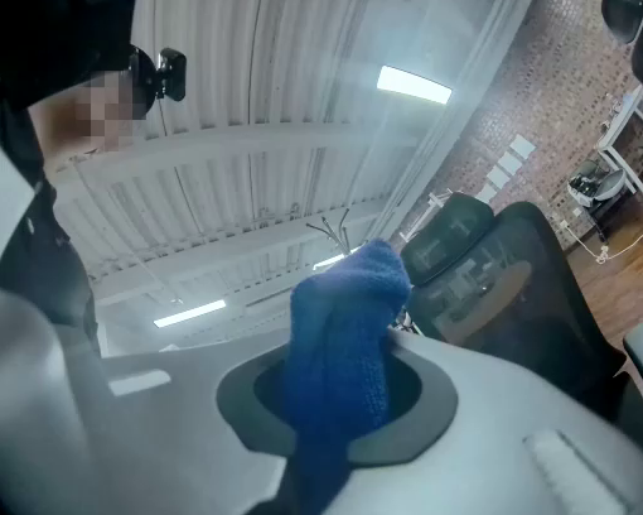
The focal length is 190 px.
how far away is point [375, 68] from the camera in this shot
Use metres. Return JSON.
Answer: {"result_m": 1.35}
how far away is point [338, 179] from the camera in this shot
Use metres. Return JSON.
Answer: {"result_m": 2.70}
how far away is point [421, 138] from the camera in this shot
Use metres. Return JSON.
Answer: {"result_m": 2.27}
